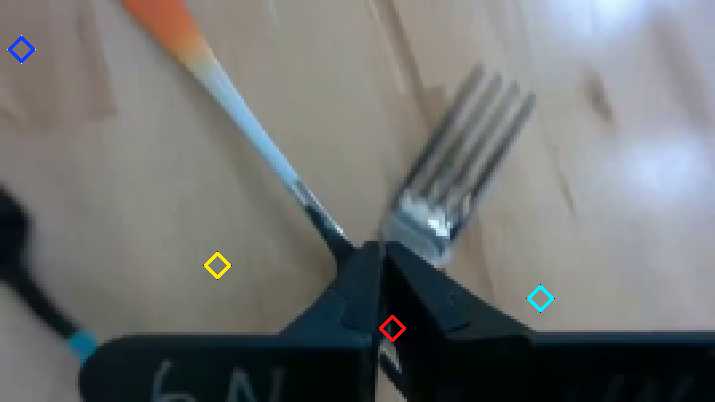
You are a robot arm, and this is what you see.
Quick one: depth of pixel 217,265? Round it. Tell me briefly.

The depth is 4 inches.

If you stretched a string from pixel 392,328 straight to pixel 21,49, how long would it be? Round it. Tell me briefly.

Looks like 6 inches.

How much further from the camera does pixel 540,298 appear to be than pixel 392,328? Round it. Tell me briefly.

Roughly 1 inch.

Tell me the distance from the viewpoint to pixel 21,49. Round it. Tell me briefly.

About 5 inches.

